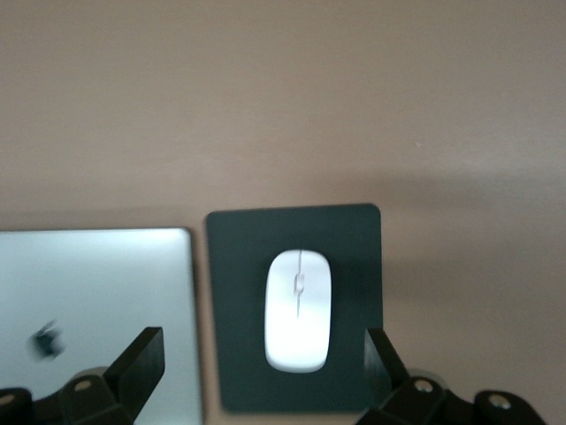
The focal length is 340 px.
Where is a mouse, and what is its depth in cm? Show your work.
Pixel: (299, 285)
Edge pixels: (295, 372), (299, 250)
Apparent size = √((299 − 295)² + (372 − 250)²) = 122 px
Physical size ≈ 11.9 cm
Distance from the camera = focal length × physical size ÷ apparent size = 340 × 11.9 ÷ 122 = 33.2 cm
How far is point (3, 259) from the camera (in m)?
0.333
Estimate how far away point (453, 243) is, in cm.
31.1
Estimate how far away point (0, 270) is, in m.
0.335
